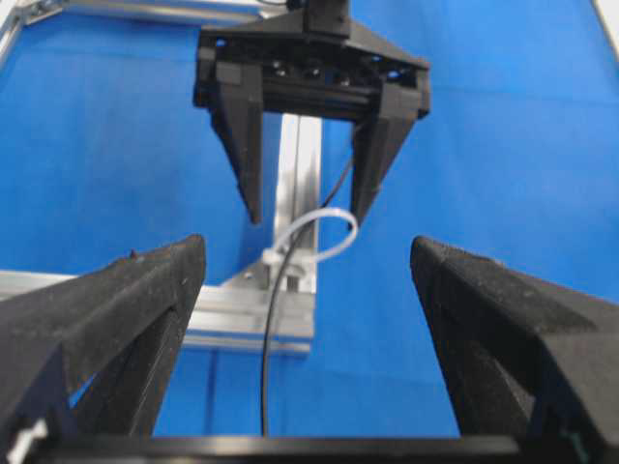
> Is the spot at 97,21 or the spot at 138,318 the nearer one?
spot at 138,318
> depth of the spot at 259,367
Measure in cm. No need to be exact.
38
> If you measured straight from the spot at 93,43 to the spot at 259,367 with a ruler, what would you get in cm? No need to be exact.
34
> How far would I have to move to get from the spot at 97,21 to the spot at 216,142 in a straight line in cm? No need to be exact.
19
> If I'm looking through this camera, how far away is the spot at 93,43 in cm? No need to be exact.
55
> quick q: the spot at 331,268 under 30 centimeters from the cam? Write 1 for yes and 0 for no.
0
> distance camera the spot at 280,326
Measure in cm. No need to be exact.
36
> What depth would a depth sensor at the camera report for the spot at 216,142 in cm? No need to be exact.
49
